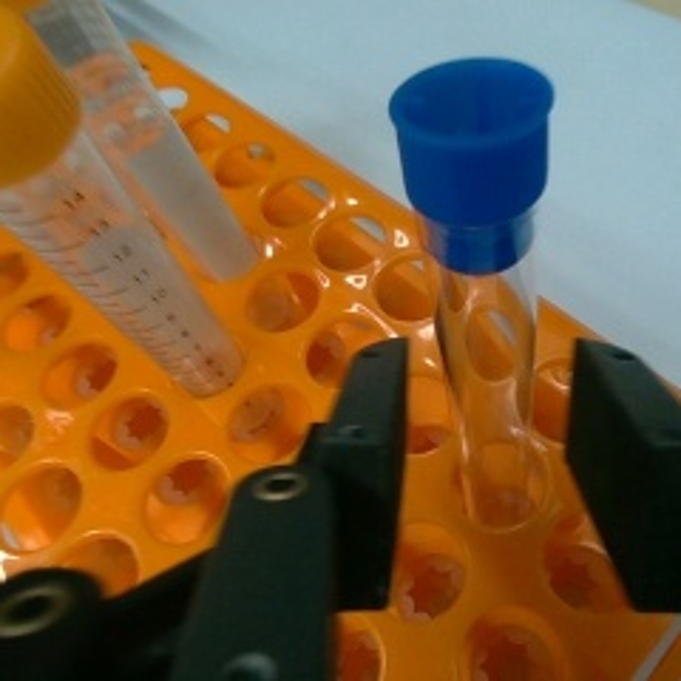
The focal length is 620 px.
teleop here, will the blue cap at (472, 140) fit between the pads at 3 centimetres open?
yes
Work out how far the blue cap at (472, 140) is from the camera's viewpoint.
5.7 centimetres
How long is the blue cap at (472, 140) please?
2.3 centimetres
